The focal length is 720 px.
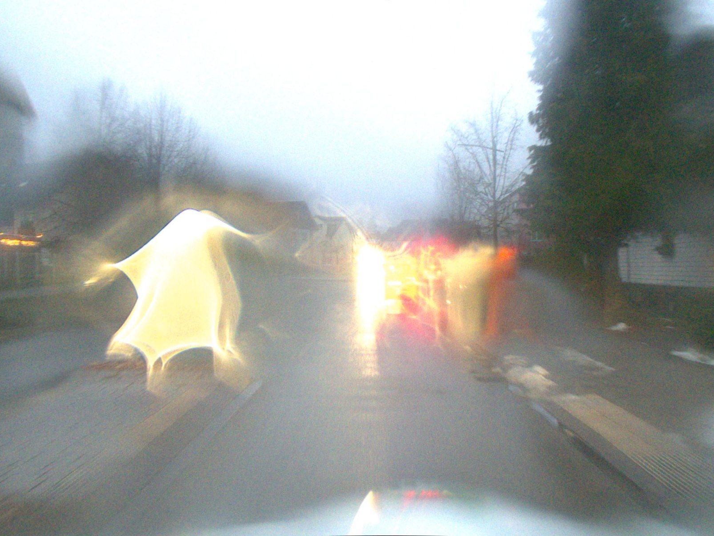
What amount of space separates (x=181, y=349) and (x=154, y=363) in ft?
1.33

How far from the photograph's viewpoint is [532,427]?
6.95 meters

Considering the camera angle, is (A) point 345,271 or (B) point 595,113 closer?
(B) point 595,113

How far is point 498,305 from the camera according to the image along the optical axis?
17.9 m

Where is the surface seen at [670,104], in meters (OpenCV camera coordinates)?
(6.58, -3.26, 14.86)

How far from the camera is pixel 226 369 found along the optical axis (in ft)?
30.7

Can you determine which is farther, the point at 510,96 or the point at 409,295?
the point at 409,295

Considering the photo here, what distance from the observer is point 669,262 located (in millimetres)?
21092

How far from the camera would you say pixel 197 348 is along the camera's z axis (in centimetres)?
1002

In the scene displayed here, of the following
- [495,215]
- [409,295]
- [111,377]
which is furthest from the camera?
[409,295]

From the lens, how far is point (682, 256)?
19970 mm

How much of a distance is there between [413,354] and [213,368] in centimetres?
414

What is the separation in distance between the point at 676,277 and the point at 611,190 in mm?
7118

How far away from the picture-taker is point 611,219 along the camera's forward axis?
594 inches

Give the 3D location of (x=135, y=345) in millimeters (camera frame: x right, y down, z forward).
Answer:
(-2988, 990, 9856)

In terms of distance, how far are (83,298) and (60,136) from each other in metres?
5.24

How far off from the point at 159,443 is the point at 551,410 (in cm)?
408

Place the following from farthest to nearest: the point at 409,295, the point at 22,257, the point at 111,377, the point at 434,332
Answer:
the point at 22,257, the point at 409,295, the point at 434,332, the point at 111,377

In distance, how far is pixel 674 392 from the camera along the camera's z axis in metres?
8.29

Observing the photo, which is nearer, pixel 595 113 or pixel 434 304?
pixel 595 113

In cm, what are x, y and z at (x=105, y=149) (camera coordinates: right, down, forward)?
(-877, -394, 2548)

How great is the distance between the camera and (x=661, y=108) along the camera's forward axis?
47.0 feet

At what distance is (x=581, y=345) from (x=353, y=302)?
14029 millimetres
